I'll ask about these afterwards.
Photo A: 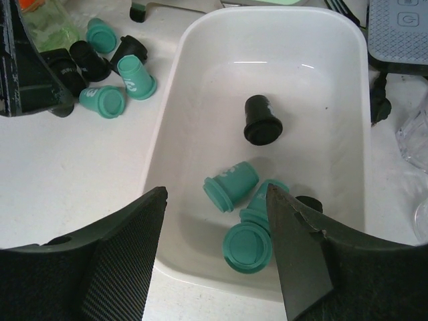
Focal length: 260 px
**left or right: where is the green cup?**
Left

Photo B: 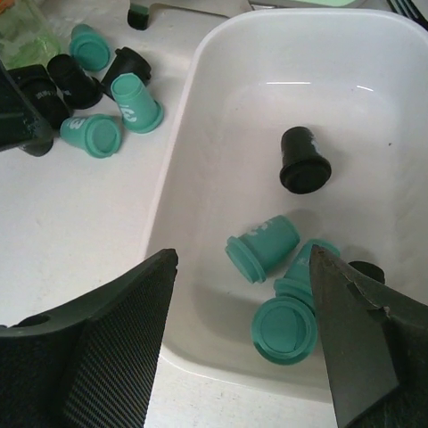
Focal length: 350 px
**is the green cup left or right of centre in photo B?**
Left

